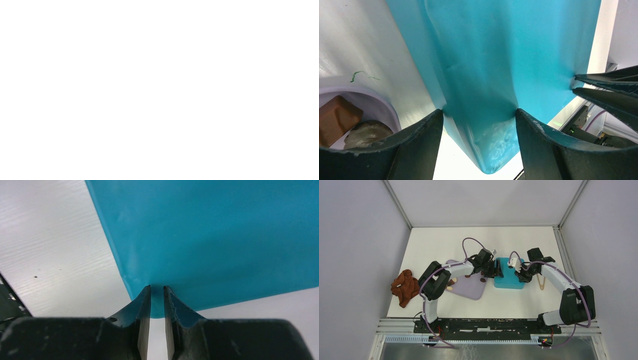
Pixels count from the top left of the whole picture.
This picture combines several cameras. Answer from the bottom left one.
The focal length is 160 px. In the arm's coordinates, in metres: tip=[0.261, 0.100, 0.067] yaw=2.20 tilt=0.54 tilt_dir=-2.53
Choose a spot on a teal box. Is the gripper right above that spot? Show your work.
Teal box: pixel (211, 229)
Spot straight below the gripper: (156, 272)
Gap right in the image ≈ 0.058 m
Gap up in the image ≈ 0.049 m
Image right, in the arm's axes = (cos(yaw), sin(yaw)) = (cos(2.20), sin(2.20)) = (-0.589, 0.808)
Image up, in the arm's axes = (-sin(yaw), cos(yaw)) = (-0.808, -0.589)
Move = gap right × image right + gap up × image up = 0.058 × (-0.589, 0.808) + 0.049 × (-0.808, -0.589) = (-0.074, 0.018) m
New position = tip + move = (0.261, 0.100) + (-0.074, 0.018) = (0.187, 0.118) m
Length of the move = √((-0.074)² + 0.018²) = 0.076 m
Lined up (within 0.02 m)? 0.076 ≥ 0.02, so no
